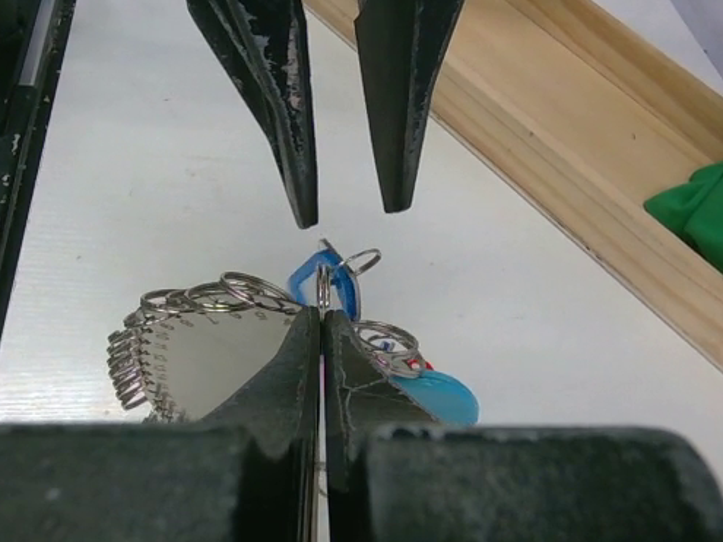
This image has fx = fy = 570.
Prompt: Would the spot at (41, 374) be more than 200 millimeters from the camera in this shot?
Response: Yes

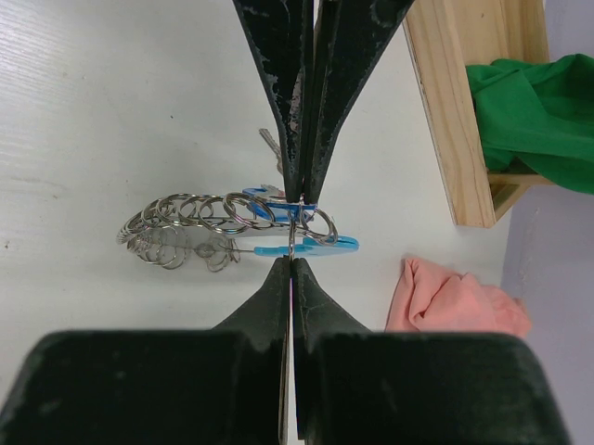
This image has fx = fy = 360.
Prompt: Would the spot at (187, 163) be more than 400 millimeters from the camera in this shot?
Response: No

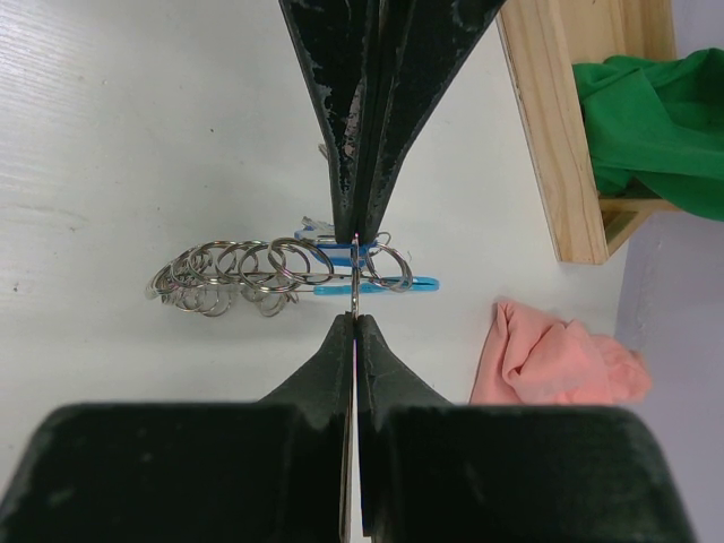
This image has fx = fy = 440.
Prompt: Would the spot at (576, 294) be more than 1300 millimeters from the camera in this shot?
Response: No

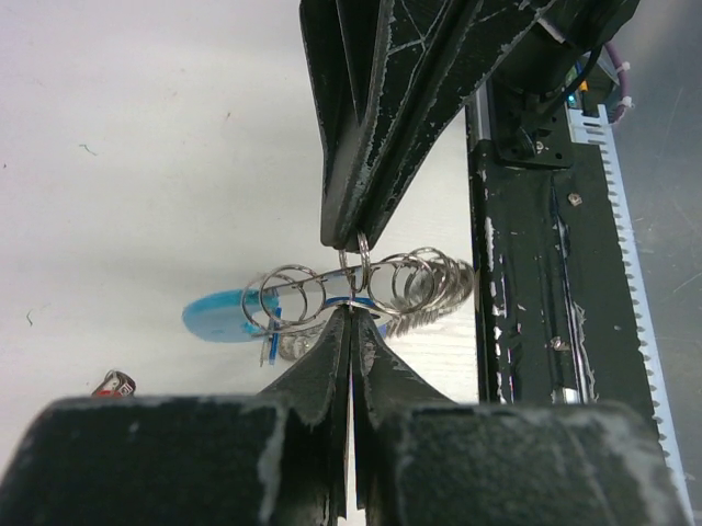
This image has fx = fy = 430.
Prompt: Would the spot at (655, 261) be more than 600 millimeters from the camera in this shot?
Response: No

